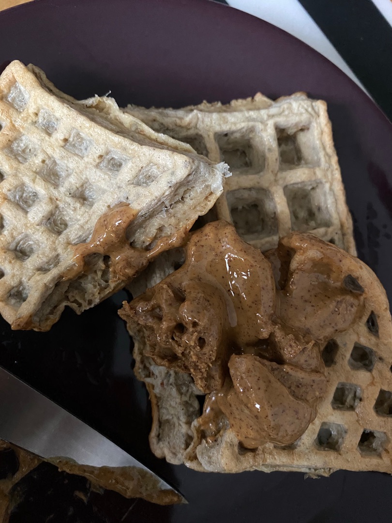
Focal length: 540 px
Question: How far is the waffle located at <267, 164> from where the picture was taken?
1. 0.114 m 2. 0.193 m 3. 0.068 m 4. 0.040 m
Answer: 2

